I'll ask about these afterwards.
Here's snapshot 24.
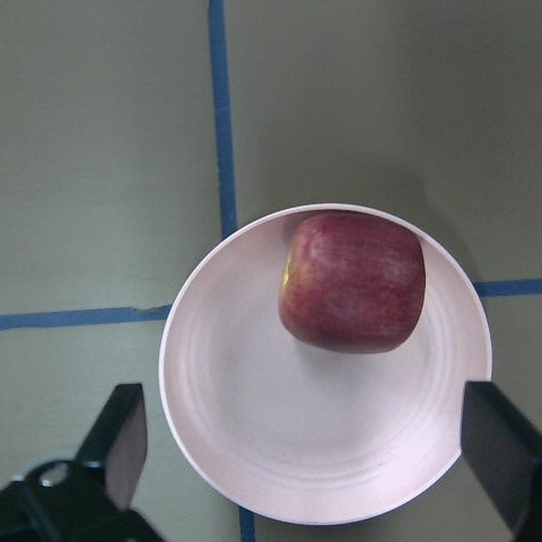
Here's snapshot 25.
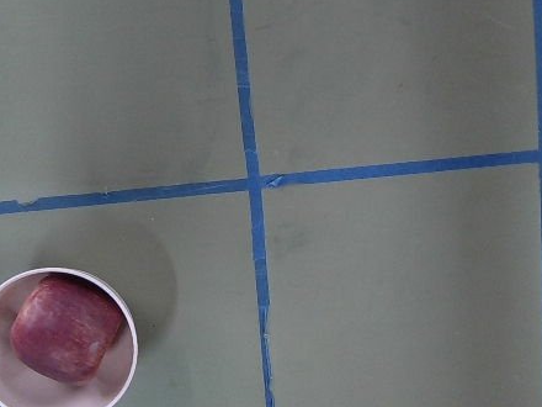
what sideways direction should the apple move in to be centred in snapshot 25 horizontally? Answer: Right
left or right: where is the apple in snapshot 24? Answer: Right
